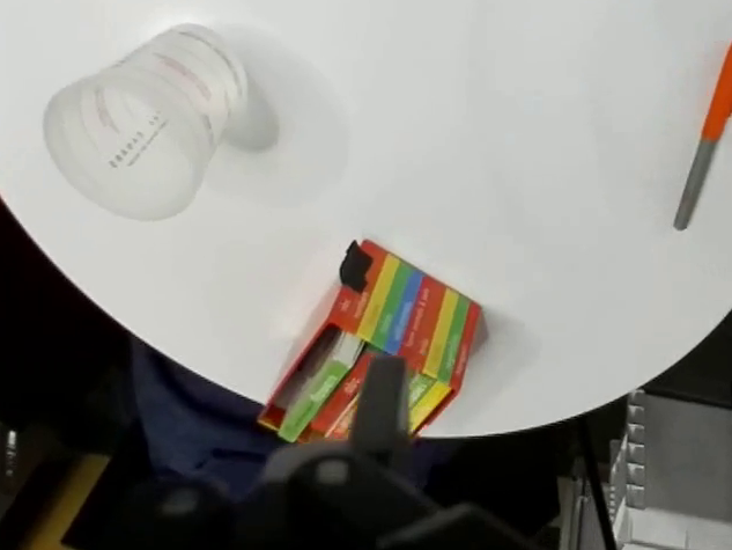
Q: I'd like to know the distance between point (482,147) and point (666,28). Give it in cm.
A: 14.4 cm
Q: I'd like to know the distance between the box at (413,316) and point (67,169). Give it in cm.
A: 24.6 cm
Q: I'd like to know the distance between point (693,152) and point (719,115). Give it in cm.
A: 3.3 cm
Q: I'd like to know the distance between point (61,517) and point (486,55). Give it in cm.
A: 191.2 cm
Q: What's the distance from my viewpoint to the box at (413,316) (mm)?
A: 622 mm
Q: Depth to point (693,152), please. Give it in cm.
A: 53.8 cm
